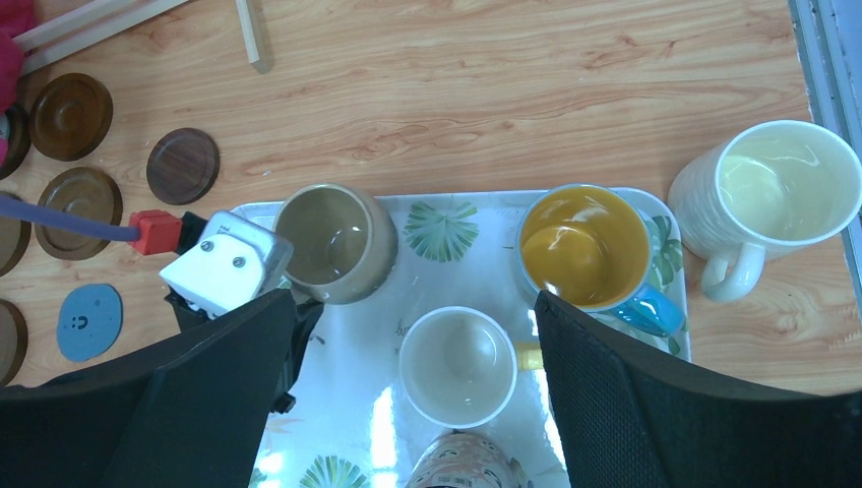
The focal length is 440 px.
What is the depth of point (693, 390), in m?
0.063
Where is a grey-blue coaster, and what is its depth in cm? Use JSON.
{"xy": [90, 310], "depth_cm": 48.5}
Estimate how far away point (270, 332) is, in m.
0.130
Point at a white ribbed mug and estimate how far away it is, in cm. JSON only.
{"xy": [764, 197], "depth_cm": 36.1}
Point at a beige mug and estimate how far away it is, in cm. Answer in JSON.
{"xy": [336, 226], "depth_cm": 39.2}
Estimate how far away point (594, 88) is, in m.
0.420
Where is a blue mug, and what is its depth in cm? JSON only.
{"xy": [581, 241], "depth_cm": 38.4}
